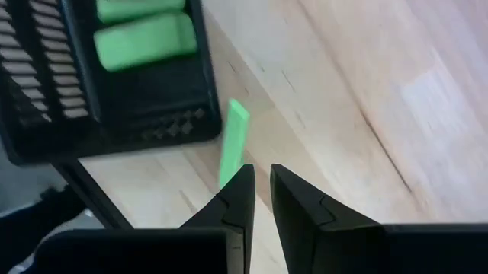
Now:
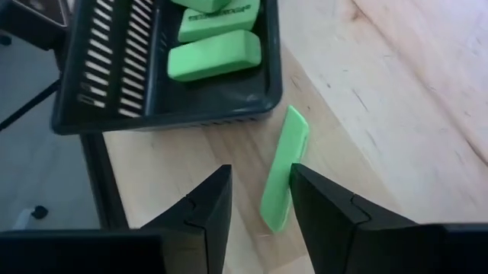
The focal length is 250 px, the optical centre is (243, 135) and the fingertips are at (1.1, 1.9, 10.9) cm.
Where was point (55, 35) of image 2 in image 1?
out of view
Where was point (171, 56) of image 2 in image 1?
[98, 42]
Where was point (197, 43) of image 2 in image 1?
[124, 30]
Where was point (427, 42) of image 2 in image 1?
[342, 25]
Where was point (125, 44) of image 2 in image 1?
[38, 35]
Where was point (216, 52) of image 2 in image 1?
[149, 43]
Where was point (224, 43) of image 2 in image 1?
[155, 32]
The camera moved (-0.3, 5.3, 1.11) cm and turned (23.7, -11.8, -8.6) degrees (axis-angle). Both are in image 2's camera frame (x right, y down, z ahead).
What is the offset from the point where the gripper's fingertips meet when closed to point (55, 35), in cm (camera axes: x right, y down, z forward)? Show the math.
Same point in image 1: out of view, so can't triangulate
Depth ≈ 20.3 cm
Right of the camera ≈ -15.5 cm
Down from the camera ≈ -8.3 cm
From the fingertips = (right, down, depth) − fingertips = (-15.5, -8.3, 20.3) − (1.1, 1.9, 10.9) = (-16.6, -10.2, 9.4) cm
Would the fingertips close on that exact spot? no
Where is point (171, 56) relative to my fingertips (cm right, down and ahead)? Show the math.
Same point in image 1: (98, 42)
Lens distortion: small
With the camera's turn undone = (98, 42) rotated by (-23.7, 11.8, 8.6) degrees = (174, 139)
Parallax in y = 139 − 56 = 83 px
Pixels from centre = 139 − 135 = 4 px
Depth = (focal length × move down − pixels from centre × move ahead) / parallax = (250 × 5.3 − 4 × 1.11) / 83 = (1325 − 4.44) / 83 = 1320.56 / 83 = 15.9 cm
Right of the camera = (x − centre x) × depth / focal length = (171 − 243) × 15.9 / 250 = -4.6 cm
Down from the camera = (y − centre y) × depth / focal length = (56 − 135) × 15.9 / 250 = -5.0 cm
From the fingertips = (right, down, depth) − fingertips = (-4.6, -5.0, 15.9) − (1.1, 1.9, 10.9) = (-5.7, -6.9, 5.0) cm
Would the fingertips close on that exact spot? no
